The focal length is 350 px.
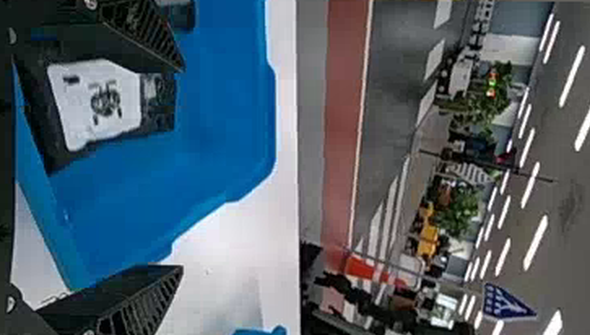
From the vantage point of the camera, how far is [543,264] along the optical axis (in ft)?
18.571

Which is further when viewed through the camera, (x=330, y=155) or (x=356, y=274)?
(x=356, y=274)

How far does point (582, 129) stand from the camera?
17.418ft

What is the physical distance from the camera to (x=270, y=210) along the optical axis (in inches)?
23.49

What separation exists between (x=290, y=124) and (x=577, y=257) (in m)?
5.531

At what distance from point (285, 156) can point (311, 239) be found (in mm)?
2503

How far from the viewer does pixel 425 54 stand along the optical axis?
19.428 feet

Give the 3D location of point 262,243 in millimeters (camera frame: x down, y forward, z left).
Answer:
(128, 599, 54)

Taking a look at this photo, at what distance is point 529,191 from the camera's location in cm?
770.0

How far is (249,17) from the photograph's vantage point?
0.337 m

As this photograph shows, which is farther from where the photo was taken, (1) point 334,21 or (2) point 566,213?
(2) point 566,213

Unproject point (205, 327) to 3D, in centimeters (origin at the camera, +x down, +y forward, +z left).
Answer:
(22.8, 50.3, 12.7)

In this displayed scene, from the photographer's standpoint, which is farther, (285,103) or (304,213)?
(304,213)

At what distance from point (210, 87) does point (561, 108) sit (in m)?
8.597

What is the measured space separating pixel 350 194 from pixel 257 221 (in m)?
3.357

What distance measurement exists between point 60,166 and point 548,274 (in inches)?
267.47

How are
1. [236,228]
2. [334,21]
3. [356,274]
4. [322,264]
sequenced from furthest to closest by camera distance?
[356,274] → [334,21] → [322,264] → [236,228]

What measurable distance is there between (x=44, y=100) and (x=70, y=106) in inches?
0.61

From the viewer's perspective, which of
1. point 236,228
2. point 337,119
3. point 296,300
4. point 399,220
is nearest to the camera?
point 236,228

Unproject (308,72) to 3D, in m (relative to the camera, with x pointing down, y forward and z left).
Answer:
(-0.613, 2.270, -0.086)

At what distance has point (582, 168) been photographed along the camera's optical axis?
16.545ft

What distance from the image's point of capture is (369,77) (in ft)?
11.497

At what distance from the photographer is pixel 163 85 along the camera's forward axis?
1.012 ft
